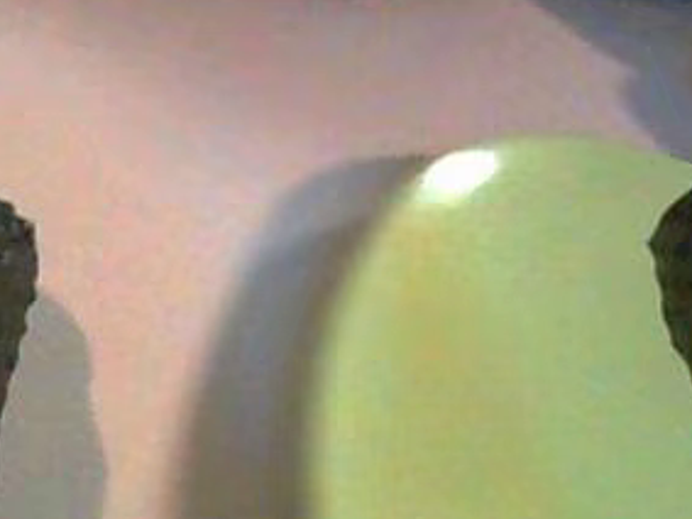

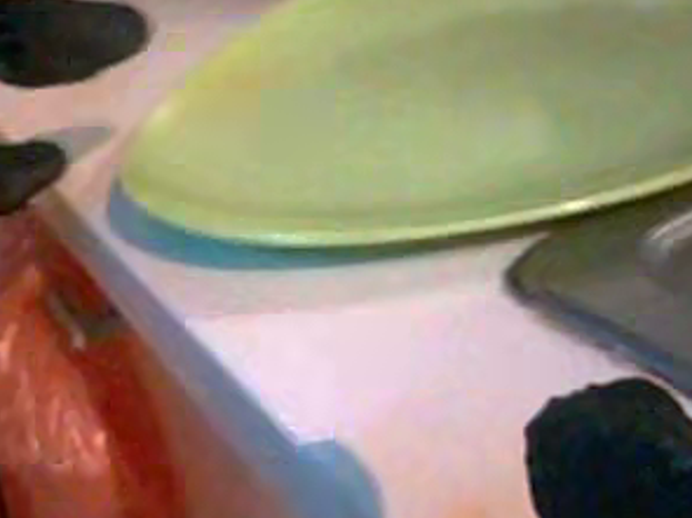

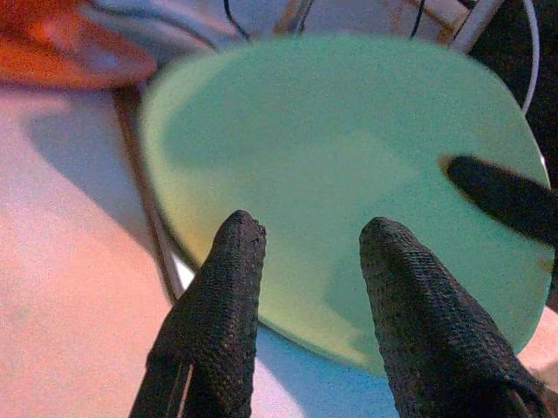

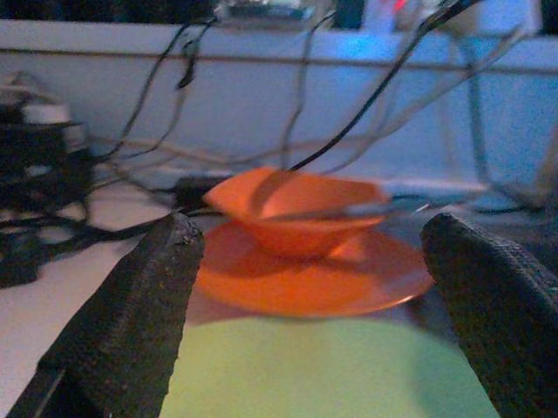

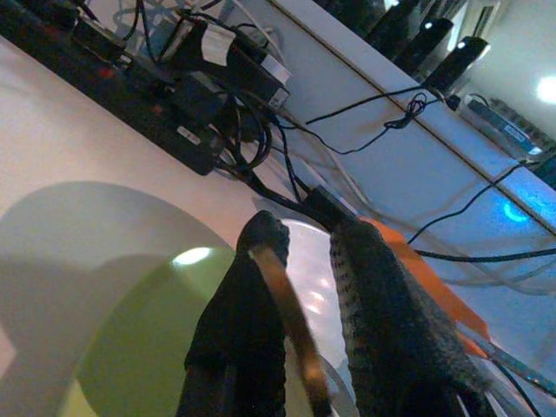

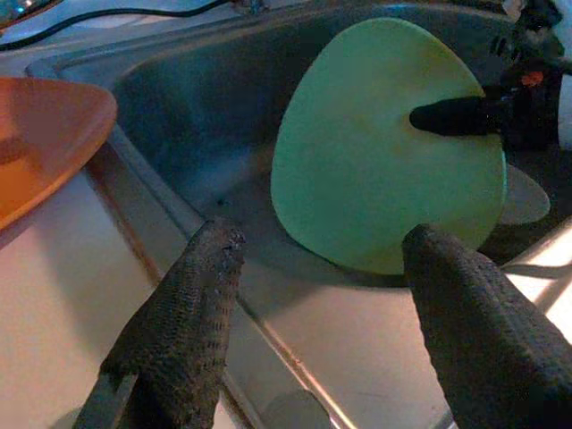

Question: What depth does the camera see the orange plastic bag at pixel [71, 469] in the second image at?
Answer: 47.1 cm.

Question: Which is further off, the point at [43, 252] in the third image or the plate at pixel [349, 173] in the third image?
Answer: The plate at pixel [349, 173] in the third image.

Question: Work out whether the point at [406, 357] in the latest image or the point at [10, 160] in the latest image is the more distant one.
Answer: The point at [10, 160] in the latest image.

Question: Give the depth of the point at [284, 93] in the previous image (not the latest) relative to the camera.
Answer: 54.5 cm.

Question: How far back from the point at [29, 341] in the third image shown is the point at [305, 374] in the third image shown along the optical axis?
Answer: 4.1 cm.

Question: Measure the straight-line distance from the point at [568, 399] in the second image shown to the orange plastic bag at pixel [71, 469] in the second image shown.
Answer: 41.6 cm.

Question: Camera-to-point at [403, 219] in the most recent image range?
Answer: 32.1 cm.

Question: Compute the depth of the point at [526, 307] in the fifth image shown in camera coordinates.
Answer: 48.4 cm.

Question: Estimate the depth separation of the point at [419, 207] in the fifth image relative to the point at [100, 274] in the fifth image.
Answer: 33.8 cm.

